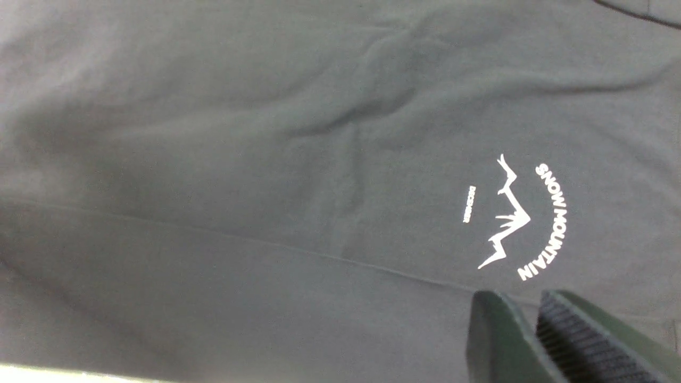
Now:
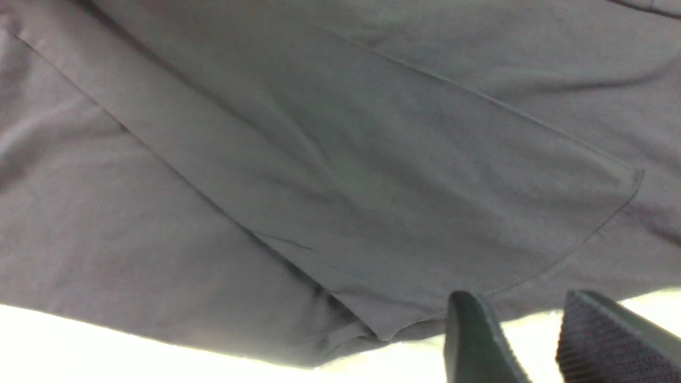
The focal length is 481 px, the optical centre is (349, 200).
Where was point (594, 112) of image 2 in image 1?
[587, 115]
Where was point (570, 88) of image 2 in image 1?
[566, 91]
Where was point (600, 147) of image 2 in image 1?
[592, 148]
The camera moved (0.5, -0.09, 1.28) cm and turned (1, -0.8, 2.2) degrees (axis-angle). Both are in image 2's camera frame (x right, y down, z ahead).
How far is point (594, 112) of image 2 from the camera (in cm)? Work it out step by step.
Same point in image 1: (587, 115)
Lens distortion: small
Corrected for the turn = (587, 115) rotated by (-1, 0.8, -2.2) degrees = (591, 114)
Parallax in x = 591 - 594 = -3 px, too small to triangulate
Depth: about 37.1 cm
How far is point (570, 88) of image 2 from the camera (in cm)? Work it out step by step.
Same point in image 1: (566, 91)
Lens distortion: small
Corrected for the turn = (566, 91) rotated by (-1, 0.8, -2.2) degrees = (569, 91)
Parallax in y = 91 - 88 = 3 px, too small to triangulate
Depth: about 37.5 cm
